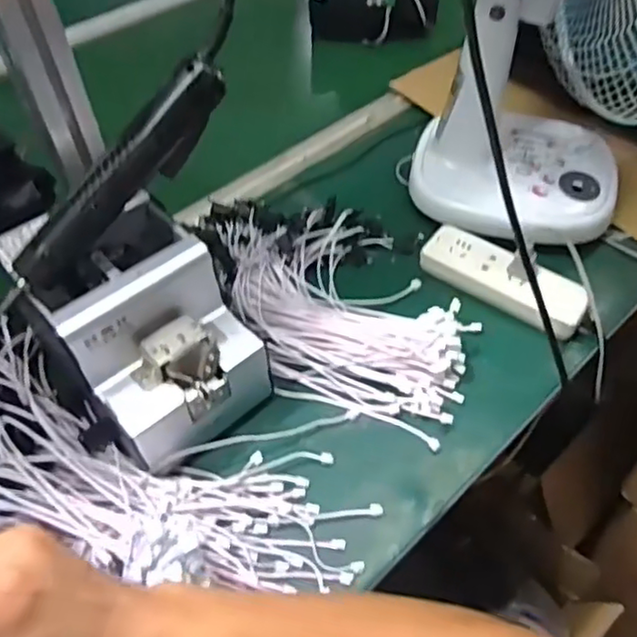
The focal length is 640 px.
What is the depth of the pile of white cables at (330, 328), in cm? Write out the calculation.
Endpoints: (201, 218), (477, 332)
Real span ≈ 28.3 cm
Span in the image = √((477 − 201)² + (332 − 218)²) = 299 px
Depth = focal length × real span ÷ span in the image = 640 × 28.3 ÷ 299 = 60.6 cm
